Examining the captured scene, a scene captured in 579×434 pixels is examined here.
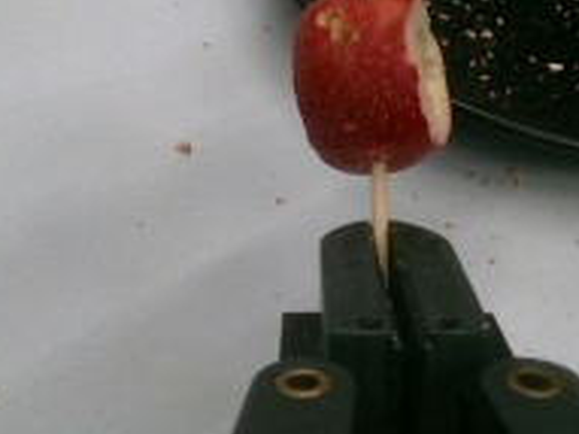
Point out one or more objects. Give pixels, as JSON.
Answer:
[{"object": "thin wooden skewer", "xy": [377, 201]}]

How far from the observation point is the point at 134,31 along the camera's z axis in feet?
0.719

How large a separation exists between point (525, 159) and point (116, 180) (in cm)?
12.1

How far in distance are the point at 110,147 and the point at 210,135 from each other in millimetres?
28

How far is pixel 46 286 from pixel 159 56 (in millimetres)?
89

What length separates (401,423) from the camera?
83 millimetres

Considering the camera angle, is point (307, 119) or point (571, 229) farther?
point (571, 229)

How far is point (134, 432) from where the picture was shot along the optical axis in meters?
0.136

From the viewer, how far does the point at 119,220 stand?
0.170 meters

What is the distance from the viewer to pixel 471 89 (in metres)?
0.191

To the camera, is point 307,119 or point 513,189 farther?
point 513,189

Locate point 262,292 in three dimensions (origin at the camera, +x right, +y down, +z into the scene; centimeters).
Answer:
(-0.7, 1.9, 16.1)

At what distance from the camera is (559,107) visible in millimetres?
194

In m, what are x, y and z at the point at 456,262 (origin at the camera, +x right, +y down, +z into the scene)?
(0.024, 0.006, 0.092)

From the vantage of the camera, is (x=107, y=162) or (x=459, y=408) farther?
(x=107, y=162)

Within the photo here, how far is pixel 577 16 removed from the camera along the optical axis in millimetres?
238

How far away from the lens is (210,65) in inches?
8.35
